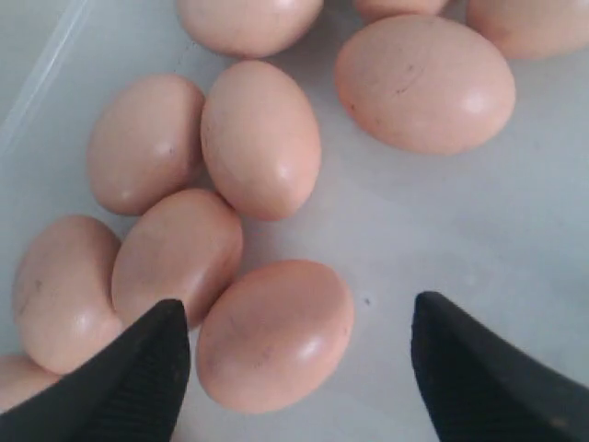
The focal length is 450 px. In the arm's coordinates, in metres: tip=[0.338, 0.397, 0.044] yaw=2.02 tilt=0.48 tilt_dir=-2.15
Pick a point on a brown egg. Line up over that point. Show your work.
Brown egg: pixel (274, 336)
Spot straight below the gripper: (311, 319)
Offset right in the image ≈ -0.010 m
Offset up in the image ≈ -0.005 m
Image right, in the arm's axes = (cos(yaw), sin(yaw)) = (cos(2.02), sin(2.02)) = (-0.434, 0.901)
Image up, in the arm's axes = (-sin(yaw), cos(yaw)) = (-0.901, -0.434)
Move = offset right × image right + offset up × image up = -0.010 × (-0.434, 0.901) + (-0.005) × (-0.901, -0.434) = (0.009, -0.007) m
Target = tip + move = (0.338, 0.397) + (0.009, -0.007) = (0.347, 0.390) m
Length of the move = √(0.009² + (-0.007)²) = 0.011 m
Lined up to begin with (within 0.02 m)? 0.011 < 0.02, so yes
